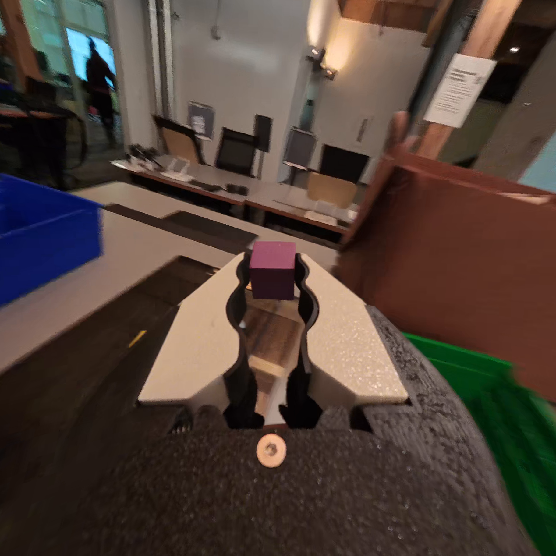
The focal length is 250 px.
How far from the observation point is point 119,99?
4.171 metres

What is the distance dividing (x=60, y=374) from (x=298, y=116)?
216.55 inches

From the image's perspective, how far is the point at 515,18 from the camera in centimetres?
378.9

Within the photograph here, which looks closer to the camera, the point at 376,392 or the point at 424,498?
the point at 424,498

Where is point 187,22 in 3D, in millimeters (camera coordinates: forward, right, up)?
(3910, -1410, 4019)

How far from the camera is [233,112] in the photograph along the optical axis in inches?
173.16

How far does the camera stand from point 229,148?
281.0cm

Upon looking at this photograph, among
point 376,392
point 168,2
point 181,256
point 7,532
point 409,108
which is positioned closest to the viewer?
point 376,392

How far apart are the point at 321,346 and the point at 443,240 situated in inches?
11.30

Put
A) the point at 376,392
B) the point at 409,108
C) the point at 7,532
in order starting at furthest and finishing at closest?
the point at 409,108 → the point at 7,532 → the point at 376,392

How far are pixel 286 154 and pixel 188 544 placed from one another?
8.547ft

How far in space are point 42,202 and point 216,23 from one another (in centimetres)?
505.8

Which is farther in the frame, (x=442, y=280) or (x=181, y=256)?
(x=181, y=256)

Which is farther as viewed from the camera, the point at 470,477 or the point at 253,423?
the point at 253,423

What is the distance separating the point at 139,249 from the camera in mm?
520

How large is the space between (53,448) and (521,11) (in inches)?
253.97

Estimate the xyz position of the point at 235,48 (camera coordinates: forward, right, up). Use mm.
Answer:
(3901, -657, 3595)

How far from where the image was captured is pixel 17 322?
0.326 meters

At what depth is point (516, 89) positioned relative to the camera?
4.433 meters

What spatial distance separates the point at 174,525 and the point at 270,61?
5.109 meters

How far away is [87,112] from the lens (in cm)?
470.8

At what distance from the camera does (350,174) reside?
63.45 inches

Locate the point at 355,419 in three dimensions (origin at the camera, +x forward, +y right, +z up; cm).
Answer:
(6.4, 2.1, -3.7)
